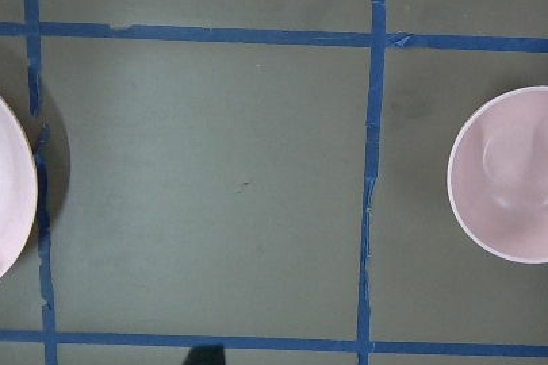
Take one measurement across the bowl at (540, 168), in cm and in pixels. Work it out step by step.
Real size ≈ 11.8 cm
Edge pixels: (538, 87), (538, 262)
Size in pixels = 262 - 87 = 175 px
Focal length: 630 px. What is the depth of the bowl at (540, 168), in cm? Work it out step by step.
Distance = focal length · real size / size in pixels = 630 · 11.8 / 175 = 42.5 cm
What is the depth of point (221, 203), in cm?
46.5
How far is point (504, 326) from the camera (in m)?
0.487
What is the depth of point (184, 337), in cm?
48.5
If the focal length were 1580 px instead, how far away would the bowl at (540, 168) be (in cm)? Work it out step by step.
Distance = focal length · real size / size in pixels = 1580 · 11.8 / 175 = 106.5 cm
